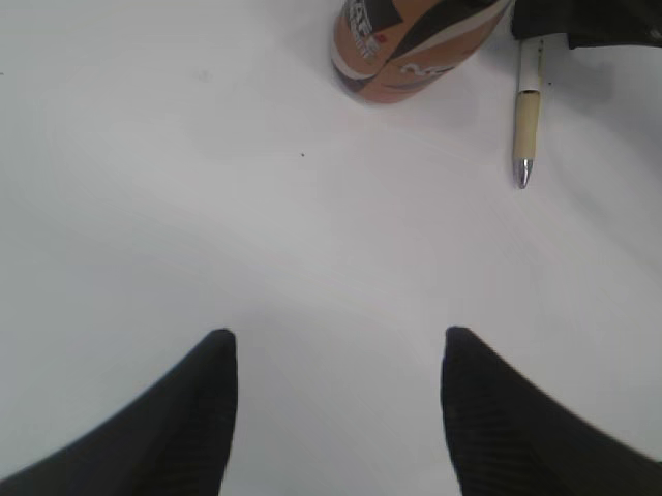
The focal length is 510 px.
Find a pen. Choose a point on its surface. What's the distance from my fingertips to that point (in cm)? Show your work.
Where the fingertips would meet: pixel (340, 366), depth ≈ 12.0 cm
Pen: pixel (528, 111), depth ≈ 29.0 cm
Forward = object depth − fingertip depth = 29.0 − 12.0 = 17.0 cm
Right of the fingertips ≈ 10.9 cm
Down from the fingertips ≈ -10.0 cm
Distance = √(forward² + right² + down²) = √(17.0² + 10.9² + (-10.0)²) = 22.5 cm
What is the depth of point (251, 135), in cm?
25.7
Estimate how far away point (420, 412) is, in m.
0.281
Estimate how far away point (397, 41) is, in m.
0.196
